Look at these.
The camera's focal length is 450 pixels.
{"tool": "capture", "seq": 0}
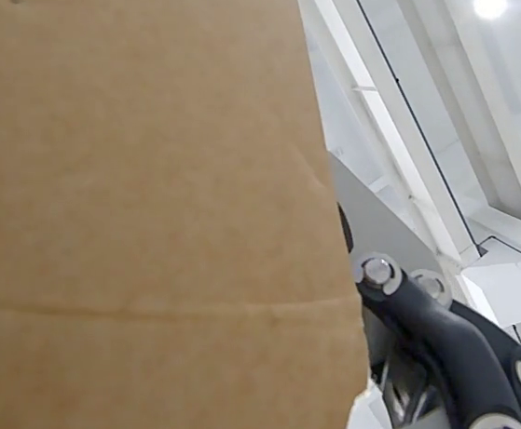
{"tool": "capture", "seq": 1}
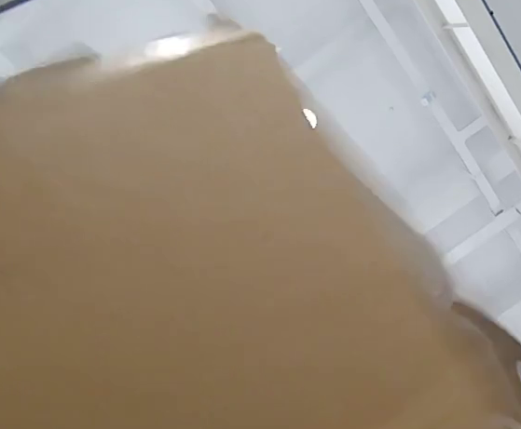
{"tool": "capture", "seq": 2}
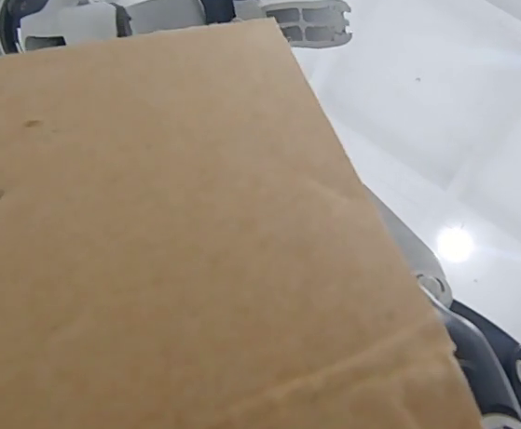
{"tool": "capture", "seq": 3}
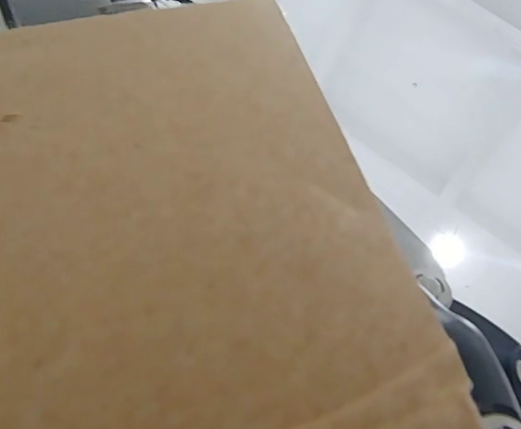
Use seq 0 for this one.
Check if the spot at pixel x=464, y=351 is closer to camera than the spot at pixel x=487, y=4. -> yes
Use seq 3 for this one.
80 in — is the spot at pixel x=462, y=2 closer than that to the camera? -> no
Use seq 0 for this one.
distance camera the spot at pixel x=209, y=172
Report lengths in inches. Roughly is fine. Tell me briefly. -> About 3 in.
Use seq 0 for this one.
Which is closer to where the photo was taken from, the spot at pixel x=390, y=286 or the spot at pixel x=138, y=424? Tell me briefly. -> The spot at pixel x=138, y=424 is closer to the camera.
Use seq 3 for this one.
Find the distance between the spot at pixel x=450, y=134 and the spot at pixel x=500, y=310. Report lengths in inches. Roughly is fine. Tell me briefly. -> Just about 98 in.
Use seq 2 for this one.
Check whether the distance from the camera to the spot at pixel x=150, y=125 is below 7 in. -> yes
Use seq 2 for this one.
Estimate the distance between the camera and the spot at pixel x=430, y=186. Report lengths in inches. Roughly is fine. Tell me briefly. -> Estimated at 228 in.
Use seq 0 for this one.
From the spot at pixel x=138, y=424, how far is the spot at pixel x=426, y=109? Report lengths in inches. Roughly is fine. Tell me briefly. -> Around 211 in, point to point.
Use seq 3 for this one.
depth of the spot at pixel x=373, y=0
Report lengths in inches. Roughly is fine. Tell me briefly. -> Roughly 210 in.
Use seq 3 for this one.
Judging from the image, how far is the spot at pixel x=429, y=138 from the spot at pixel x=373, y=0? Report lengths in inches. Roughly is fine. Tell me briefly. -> About 78 in apart.
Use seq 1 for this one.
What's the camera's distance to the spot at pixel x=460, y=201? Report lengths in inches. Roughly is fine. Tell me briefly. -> Looks like 212 in.
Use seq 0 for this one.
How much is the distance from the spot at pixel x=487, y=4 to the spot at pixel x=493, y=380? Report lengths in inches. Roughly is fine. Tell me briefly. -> My estimate is 193 in.
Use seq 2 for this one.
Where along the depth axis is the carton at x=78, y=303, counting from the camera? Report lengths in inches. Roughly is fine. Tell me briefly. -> I'd estimate 2 in.
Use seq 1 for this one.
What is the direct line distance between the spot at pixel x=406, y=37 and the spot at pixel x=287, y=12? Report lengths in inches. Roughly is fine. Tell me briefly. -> ~57 in
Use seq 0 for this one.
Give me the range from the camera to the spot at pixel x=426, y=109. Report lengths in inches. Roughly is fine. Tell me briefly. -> Somewhere near 193 in.
